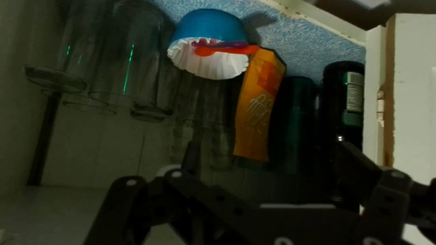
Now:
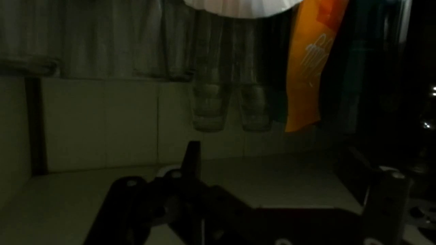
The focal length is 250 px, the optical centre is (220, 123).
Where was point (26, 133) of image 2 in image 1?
[33, 148]
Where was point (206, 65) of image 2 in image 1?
[184, 108]
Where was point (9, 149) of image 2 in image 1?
[20, 154]
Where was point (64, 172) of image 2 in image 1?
[53, 187]
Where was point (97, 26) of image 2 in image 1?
[118, 69]
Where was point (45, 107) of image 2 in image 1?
[54, 131]
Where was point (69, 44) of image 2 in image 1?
[98, 76]
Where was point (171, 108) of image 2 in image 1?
[154, 145]
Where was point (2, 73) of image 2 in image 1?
[58, 83]
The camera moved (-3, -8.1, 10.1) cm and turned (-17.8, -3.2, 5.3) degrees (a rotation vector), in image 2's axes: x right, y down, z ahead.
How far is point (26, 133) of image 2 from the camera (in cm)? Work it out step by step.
Match in image 1: (33, 148)
Lens distortion: small
Without the rotation = (33, 148) rotated by (17.8, 3.2, -5.3) degrees = (52, 86)
Disparity in y = 86 - 133 = -47 px
Pixels from centre = 86 - 123 = -37 px
Depth = (focal length * move down - pixels from centre * move ahead) / disparity = (250 * (-8.1) - (-37) * 10.1) / (-47) = (-2025 - (-373.7)) / (-47) = -1651.3 / (-47) = 35.1 cm
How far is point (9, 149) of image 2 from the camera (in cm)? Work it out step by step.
Match in image 1: (20, 154)
Lens distortion: small
Without the rotation = (20, 154) rotated by (17.8, 3.2, -5.3) degrees = (42, 93)
Disparity in y = 93 - 149 = -56 px
Pixels from centre = 93 - 123 = -30 px
Depth = (focal length * move down - pixels from centre * move ahead) / disparity = (250 * (-8.1) - (-30) * 10.1) / (-56) = (-2025 - (-303)) / (-56) = -1722 / (-56) = 30.8 cm
